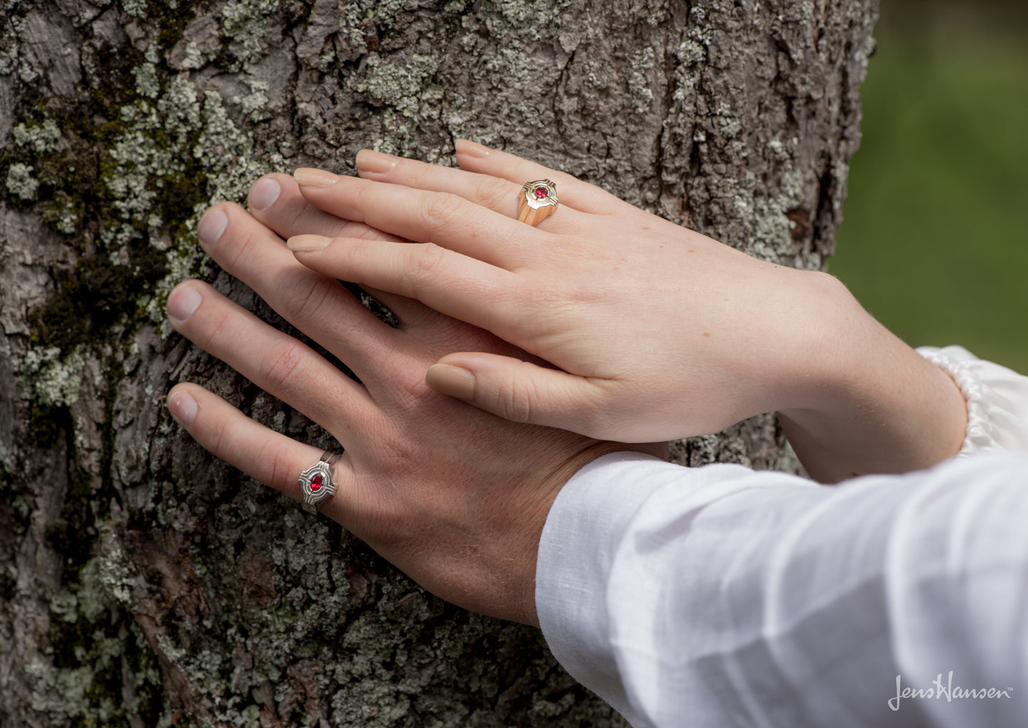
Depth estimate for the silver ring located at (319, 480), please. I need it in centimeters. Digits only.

26.0

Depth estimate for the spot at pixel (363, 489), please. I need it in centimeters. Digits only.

25.9

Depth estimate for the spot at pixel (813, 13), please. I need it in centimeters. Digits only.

31.1

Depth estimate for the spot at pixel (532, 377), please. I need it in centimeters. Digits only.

23.7

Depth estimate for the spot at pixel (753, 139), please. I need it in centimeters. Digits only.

31.3

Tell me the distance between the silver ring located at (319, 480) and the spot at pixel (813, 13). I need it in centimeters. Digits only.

25.1

